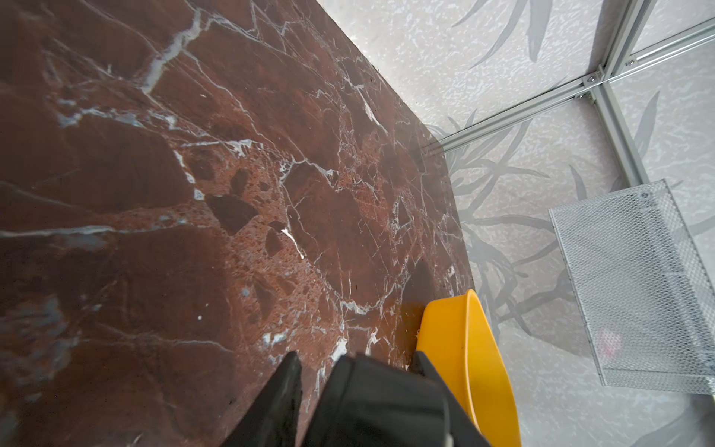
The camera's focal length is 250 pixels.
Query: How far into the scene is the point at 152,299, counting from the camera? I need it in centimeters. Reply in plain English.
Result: The range from the camera to the point at 152,299 is 11.5 cm.
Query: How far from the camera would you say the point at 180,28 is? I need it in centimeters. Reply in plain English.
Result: From the lens, the point at 180,28 is about 15.7 cm away.
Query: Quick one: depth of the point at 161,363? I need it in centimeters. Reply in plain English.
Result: The distance between the lens and the point at 161,363 is 11.2 cm.
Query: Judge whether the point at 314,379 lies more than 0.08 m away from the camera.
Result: yes
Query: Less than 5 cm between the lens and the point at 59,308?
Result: no
